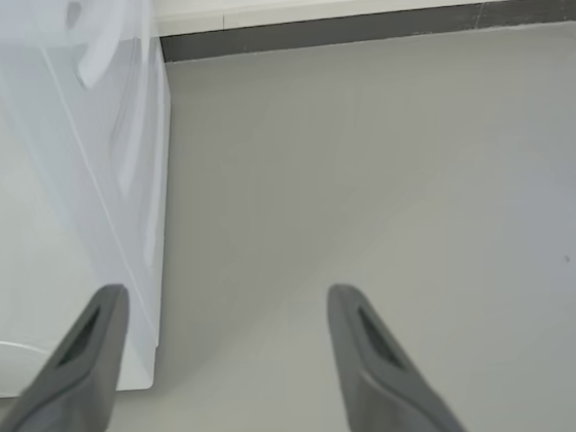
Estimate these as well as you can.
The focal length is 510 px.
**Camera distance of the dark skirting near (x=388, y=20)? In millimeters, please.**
It's 848 mm away.

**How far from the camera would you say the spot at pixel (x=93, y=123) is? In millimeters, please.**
Estimated at 329 mm.

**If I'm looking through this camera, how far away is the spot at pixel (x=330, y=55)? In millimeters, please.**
The camera is 856 mm from the spot at pixel (x=330, y=55).

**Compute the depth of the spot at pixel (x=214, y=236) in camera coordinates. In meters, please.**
It's 0.601 m away.

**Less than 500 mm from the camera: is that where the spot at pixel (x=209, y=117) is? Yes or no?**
No

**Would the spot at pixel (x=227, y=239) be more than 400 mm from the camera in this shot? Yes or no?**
Yes

